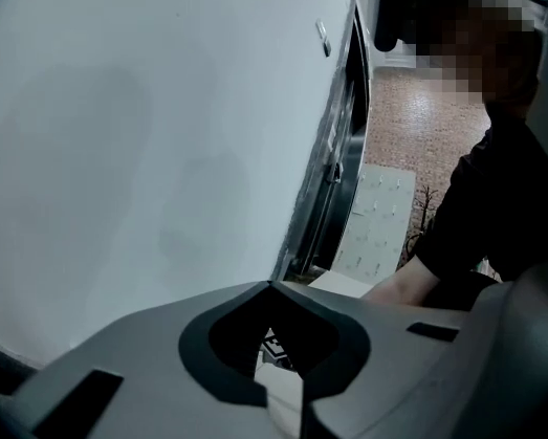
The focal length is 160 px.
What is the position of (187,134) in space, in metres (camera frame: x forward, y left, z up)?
(0.206, 0.137, 0.130)

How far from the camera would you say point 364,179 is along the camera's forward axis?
2.161 m

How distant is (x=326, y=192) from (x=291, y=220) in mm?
977

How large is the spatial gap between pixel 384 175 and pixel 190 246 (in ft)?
8.572

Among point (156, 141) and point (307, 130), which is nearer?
point (156, 141)

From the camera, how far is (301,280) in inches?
55.22

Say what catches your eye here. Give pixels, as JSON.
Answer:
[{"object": "wall switch", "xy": [322, 38]}]

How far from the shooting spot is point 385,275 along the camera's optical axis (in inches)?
74.52

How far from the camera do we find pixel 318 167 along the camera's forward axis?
63.9 cm

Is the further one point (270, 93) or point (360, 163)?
point (360, 163)

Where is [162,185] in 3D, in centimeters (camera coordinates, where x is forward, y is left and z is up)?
(20.4, 16.7, 4.6)

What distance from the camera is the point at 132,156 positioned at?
155mm

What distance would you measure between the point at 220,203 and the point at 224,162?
82mm

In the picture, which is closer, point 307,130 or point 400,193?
point 307,130

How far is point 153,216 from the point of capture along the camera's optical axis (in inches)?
8.13

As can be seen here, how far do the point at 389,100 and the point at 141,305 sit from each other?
4.376m

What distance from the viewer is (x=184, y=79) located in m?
0.164

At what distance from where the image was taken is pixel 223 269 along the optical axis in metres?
0.377
